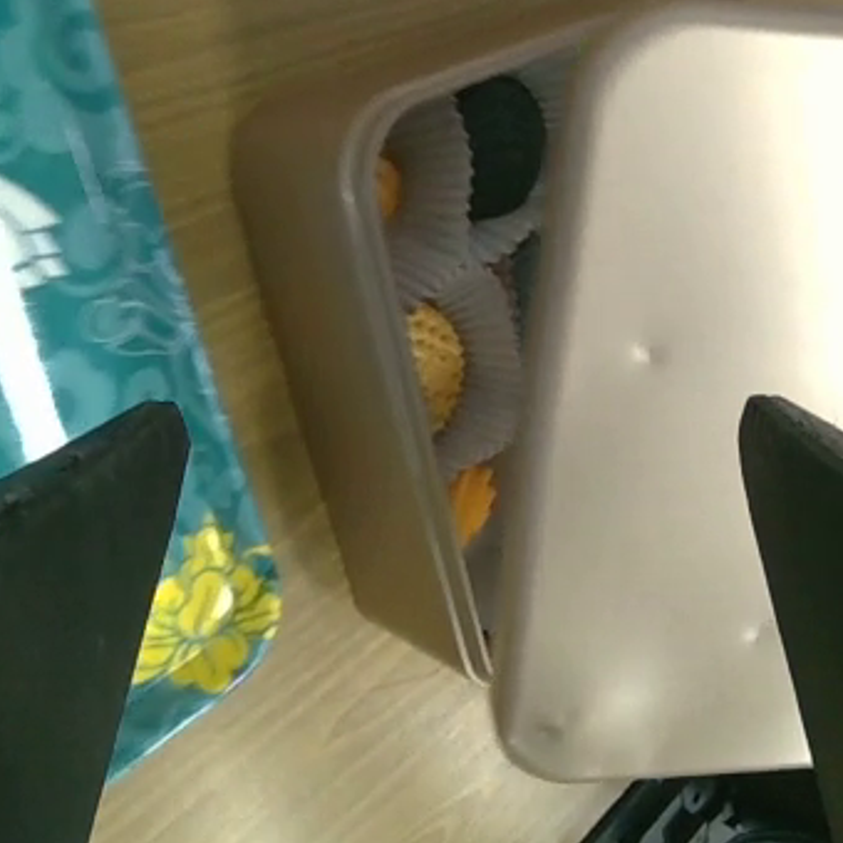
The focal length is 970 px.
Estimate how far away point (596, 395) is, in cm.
18.9
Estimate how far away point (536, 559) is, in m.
0.203
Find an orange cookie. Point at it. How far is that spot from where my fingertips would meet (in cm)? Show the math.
Where the fingertips would meet: at (457, 425), depth ≈ 14.9 cm
Orange cookie: at (474, 494), depth ≈ 31.2 cm
Ahead = object depth - fingertip depth = 31.2 - 14.9 = 16.3 cm
Right of the fingertips ≈ 0.3 cm
Down from the fingertips ≈ 4.1 cm
Straight-line distance = √(ahead² + right² + down²) = √(16.3² + 0.3² + 4.1²) = 16.8 cm
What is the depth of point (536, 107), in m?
0.323
